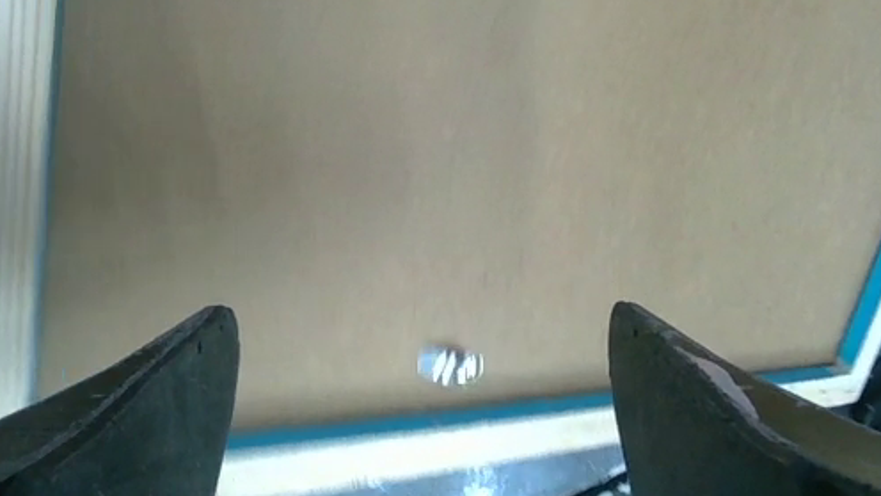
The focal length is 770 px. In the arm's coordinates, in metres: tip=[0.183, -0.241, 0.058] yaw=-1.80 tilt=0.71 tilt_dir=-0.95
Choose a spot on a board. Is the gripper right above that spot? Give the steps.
Board: pixel (501, 64)
Spot straight below the gripper: (319, 240)
Gap right in the image: about 0.053 m
Gap up in the image: about 0.039 m
Image right, in the arm's axes = (cos(yaw), sin(yaw)) = (cos(-1.80), sin(-1.80)) = (-0.227, -0.974)
Image up, in the arm's axes = (-sin(yaw), cos(yaw)) = (0.974, -0.227)
Move = gap right * image right + gap up * image up = 0.053 * (-0.227, -0.974) + 0.039 * (0.974, -0.227) = (0.026, -0.060) m
New position = tip + move = (0.183, -0.241) + (0.026, -0.060) = (0.209, -0.301) m
Length of the move = sqrt(0.026^2 + (-0.060)^2) = 0.065 m
Lined up (within 0.02 m)? 0.065 >= 0.02, so no
